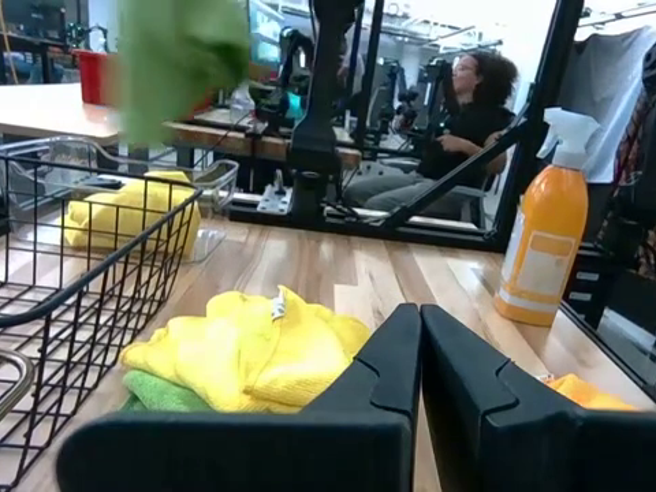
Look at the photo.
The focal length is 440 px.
Measured horizontally, which side edge of the photo is a shorter distance from the orange towel at x=591, y=397: right or left?

Right

Would the centre of the photo get closer to the orange towel at x=591, y=397 if the orange towel at x=591, y=397 were nudged slightly rightward?

No

